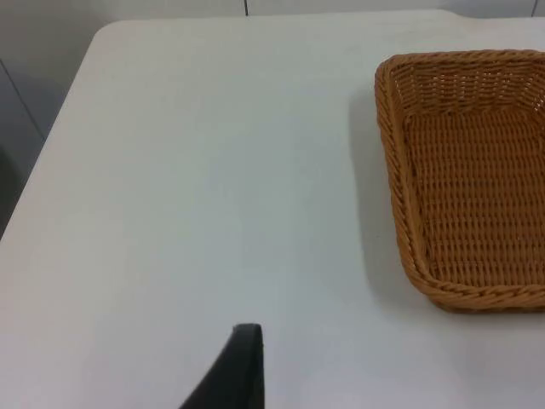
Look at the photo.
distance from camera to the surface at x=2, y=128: 860 mm
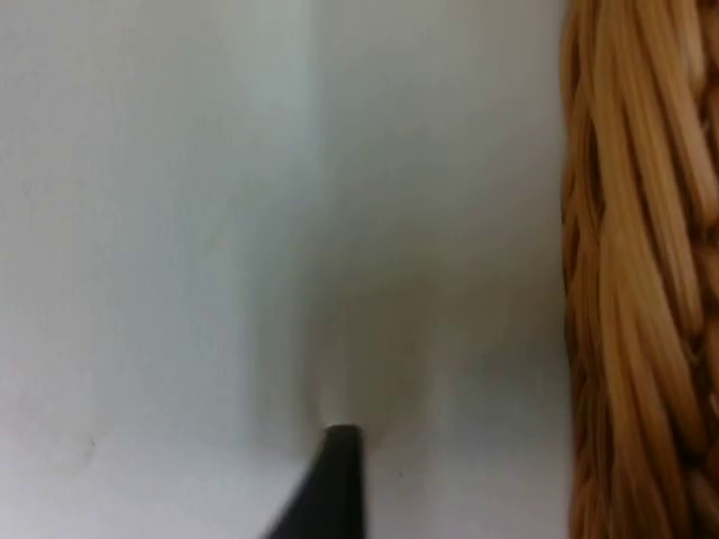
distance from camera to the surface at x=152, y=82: 118 mm
